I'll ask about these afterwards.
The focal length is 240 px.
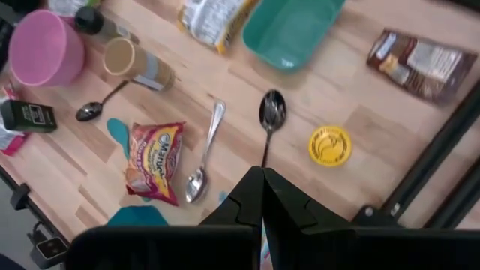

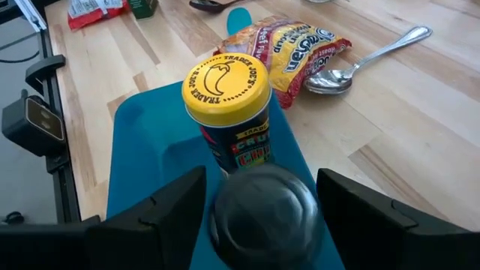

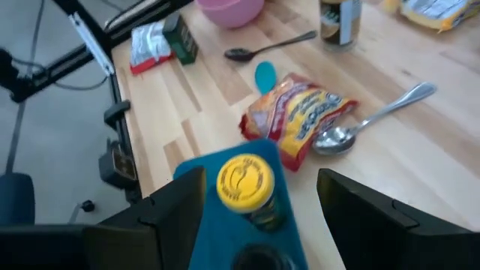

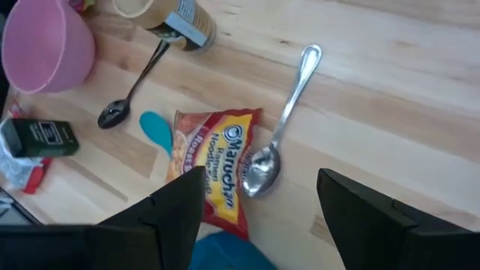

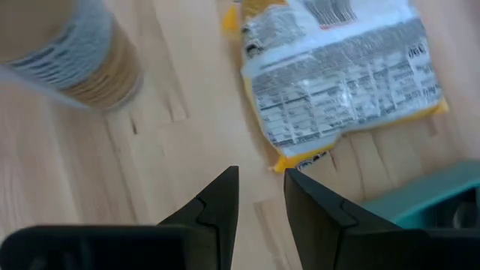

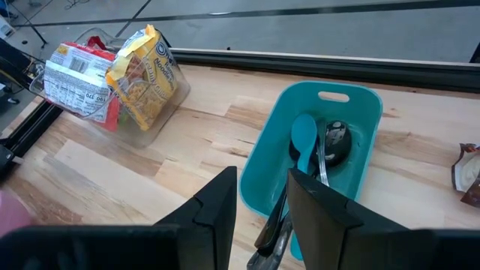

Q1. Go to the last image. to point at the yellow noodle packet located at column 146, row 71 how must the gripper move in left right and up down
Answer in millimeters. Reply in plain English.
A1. Needs 146 millimeters left and 21 millimeters up to point at the yellow noodle packet located at column 146, row 71.

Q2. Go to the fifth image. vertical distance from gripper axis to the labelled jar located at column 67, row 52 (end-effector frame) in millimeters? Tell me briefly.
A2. Should be 53 millimeters up.

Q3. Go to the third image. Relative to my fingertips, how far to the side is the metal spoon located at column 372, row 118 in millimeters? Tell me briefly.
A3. Approximately 163 millimeters right.

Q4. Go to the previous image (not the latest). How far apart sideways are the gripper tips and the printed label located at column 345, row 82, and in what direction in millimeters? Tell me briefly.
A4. It comes to 48 millimeters right.

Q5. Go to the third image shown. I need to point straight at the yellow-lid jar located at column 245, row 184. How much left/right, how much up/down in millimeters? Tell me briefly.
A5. About 6 millimeters left and 53 millimeters down.

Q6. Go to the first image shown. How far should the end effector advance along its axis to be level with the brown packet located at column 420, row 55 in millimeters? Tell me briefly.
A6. Close to 264 millimeters.

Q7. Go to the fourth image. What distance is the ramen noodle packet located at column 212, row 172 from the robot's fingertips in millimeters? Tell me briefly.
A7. It's 155 millimeters.

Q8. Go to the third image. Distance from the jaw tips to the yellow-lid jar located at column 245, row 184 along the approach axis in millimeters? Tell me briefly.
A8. Approximately 79 millimeters.

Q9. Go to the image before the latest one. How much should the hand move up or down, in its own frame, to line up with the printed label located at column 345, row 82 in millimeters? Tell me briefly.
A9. It's 36 millimeters up.

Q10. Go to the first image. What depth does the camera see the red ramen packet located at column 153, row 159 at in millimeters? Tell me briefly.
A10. Its depth is about 409 millimeters.

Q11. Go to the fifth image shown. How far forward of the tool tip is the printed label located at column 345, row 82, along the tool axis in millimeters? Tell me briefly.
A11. Roughly 42 millimeters ahead of the tips.

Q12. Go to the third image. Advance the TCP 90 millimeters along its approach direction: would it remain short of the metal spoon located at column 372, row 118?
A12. yes

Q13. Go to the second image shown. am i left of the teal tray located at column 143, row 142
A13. no

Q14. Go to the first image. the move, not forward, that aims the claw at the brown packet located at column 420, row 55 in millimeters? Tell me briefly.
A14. Move the gripper 243 millimeters right and 44 millimeters up.

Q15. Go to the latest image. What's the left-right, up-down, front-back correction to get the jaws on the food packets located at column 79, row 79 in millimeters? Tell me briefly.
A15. About 250 millimeters left, 10 millimeters up and 268 millimeters forward.

